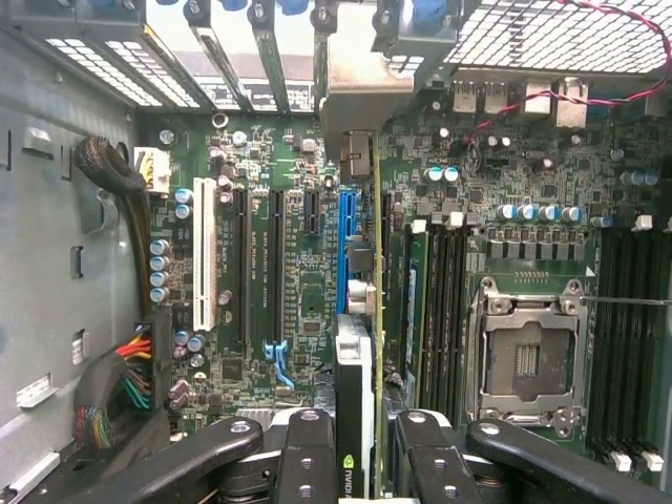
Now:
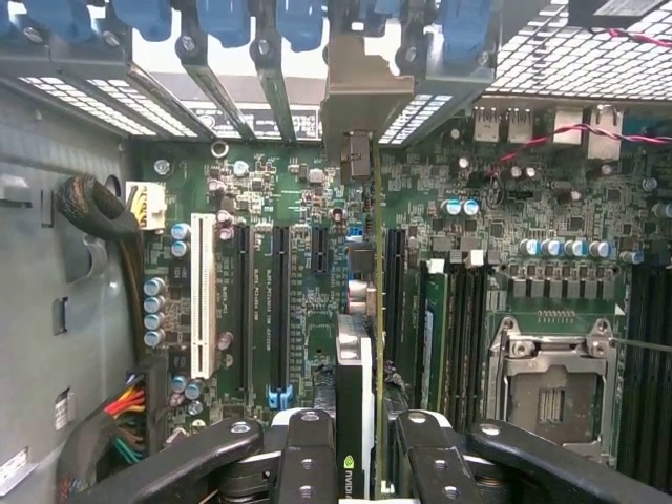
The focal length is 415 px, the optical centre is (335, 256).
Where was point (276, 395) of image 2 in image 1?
[272, 347]
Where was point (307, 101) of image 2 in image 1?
[300, 77]
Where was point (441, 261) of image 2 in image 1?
[423, 222]
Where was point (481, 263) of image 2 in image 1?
[460, 223]
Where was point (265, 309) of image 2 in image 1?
[261, 269]
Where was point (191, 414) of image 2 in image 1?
[193, 366]
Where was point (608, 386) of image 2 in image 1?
[579, 342]
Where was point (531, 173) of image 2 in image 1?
[507, 143]
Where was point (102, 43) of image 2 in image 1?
[120, 7]
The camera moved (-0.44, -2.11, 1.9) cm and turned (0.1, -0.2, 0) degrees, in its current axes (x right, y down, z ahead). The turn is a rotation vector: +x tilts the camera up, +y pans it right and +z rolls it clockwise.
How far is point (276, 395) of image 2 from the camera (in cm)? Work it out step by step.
In image 1: (272, 347)
Lens distortion: small
With the camera's turn undone = (272, 347) rotated by (-0.1, 0.2, 0) degrees = (273, 348)
Shift in y = 348 - 395 = -47 px
Pixels from centre = 348 - 256 = 92 px
Depth = (focal length * move down - pixels from centre * move ahead) / shift = (415 * (-2.11) - 92 * 1.9) / (-47) = (-875.65 - 174.8) / (-47) = -1050.45 / (-47) = 22.4 cm
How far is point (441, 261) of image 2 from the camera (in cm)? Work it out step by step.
In image 1: (423, 222)
Lens distortion: small
With the camera's turn undone = (423, 222) rotated by (-0.1, 0.2, 0) degrees = (425, 223)
Shift in y = 223 - 261 = -38 px
Pixels from centre = 223 - 256 = -33 px
Depth = (focal length * move down - pixels from centre * move ahead) / shift = (415 * (-2.11) - (-33) * 1.9) / (-38) = (-875.65 - (-62.7)) / (-38) = -812.95 / (-38) = 21.4 cm
